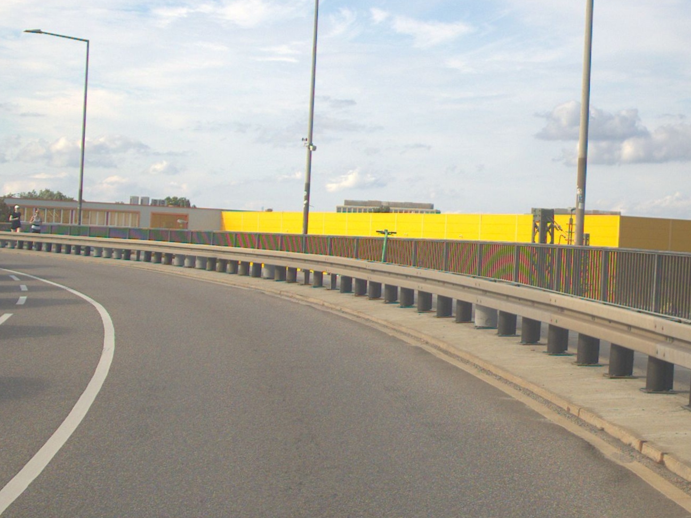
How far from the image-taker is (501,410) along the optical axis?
14.3 metres

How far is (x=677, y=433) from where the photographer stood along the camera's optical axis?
1232 cm

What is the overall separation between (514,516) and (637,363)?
22.5 feet

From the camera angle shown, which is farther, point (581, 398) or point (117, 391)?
point (117, 391)

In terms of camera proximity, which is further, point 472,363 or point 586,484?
point 472,363

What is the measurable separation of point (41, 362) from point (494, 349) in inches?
190

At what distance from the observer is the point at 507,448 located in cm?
1212

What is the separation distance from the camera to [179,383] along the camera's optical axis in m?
16.4

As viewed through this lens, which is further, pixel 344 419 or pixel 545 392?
pixel 545 392

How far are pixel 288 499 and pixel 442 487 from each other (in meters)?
0.98

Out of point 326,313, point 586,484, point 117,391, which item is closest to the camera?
point 586,484

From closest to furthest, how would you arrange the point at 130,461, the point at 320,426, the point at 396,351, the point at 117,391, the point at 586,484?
the point at 586,484 < the point at 130,461 < the point at 320,426 < the point at 117,391 < the point at 396,351

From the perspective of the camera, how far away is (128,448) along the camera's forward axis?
11825 mm

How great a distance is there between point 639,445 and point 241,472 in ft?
9.52

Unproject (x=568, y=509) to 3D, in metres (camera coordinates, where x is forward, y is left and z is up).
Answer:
(9.62, -1.18, -1.31)

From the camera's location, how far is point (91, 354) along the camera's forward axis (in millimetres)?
19499

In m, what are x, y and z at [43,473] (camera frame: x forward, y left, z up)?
(10.58, 1.74, -1.23)

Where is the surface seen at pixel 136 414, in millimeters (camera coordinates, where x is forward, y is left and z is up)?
(13822, 1572, -1165)

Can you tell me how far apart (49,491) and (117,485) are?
1.63 feet

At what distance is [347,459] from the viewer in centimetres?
1136

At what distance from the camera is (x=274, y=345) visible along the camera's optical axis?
20774mm

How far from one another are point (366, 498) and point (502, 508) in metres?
0.78

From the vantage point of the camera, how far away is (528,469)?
1129 centimetres
